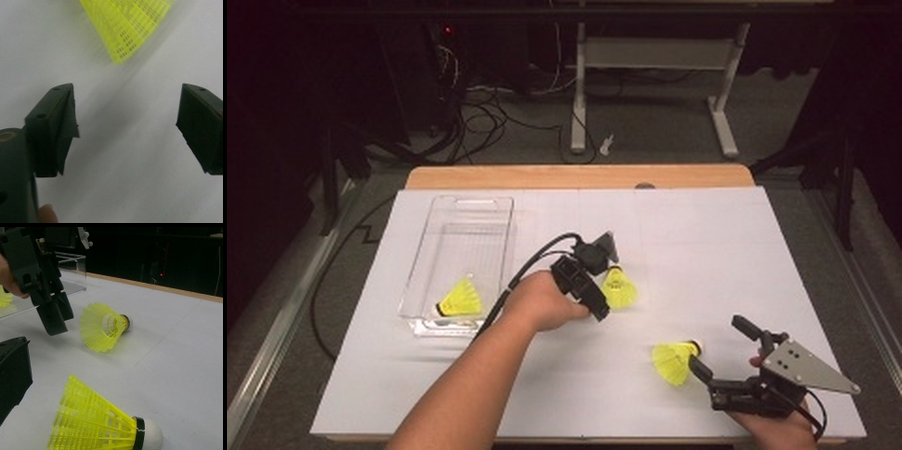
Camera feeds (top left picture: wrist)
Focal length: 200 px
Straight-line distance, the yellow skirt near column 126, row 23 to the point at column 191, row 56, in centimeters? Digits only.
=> 4.8
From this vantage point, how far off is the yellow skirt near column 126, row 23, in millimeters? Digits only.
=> 120
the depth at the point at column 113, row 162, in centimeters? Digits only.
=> 13.3
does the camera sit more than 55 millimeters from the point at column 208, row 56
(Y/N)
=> Y
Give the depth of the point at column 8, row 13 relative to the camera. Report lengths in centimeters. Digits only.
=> 11.2
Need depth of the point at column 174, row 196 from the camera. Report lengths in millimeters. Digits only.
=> 143
